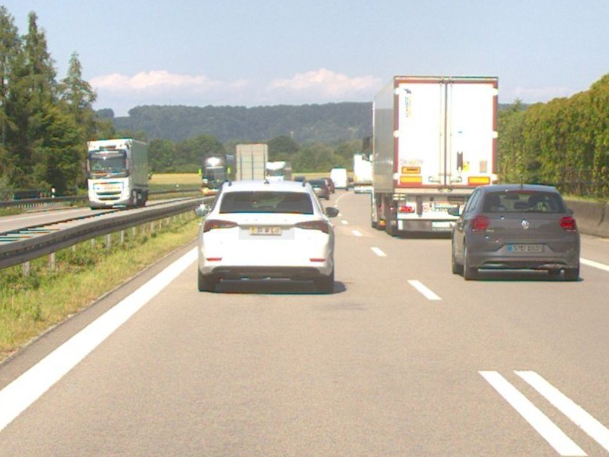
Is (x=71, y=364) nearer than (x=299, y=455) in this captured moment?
No

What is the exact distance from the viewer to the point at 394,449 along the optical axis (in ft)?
45.6

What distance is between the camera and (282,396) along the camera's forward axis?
17156mm

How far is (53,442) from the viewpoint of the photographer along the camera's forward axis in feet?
46.1

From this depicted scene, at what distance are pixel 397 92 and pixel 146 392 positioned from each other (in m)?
59.4

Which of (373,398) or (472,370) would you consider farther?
(472,370)

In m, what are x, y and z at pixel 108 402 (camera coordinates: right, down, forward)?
(-1.26, 1.12, 16.46)

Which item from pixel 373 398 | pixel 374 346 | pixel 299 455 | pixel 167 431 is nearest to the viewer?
pixel 299 455

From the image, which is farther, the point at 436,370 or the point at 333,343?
the point at 333,343

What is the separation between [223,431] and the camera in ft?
48.6

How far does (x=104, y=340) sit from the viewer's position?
73.1 ft

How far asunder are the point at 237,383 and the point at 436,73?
4503cm

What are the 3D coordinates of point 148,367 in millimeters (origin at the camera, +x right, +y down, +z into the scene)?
(-1172, 1047, 19307)

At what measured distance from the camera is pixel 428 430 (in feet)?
49.0

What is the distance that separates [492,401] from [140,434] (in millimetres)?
3100

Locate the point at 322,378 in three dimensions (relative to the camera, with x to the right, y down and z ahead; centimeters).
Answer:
(13, 108, 1864)

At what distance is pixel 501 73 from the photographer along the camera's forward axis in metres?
62.6

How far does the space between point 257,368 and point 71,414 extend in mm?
3796

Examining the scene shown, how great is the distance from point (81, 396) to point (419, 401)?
2264 mm

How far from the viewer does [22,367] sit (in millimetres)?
19164

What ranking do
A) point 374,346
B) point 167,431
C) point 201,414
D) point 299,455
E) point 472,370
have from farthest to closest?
point 374,346
point 472,370
point 201,414
point 167,431
point 299,455

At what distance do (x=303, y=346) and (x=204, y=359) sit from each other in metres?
1.71

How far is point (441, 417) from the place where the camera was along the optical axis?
1580 cm
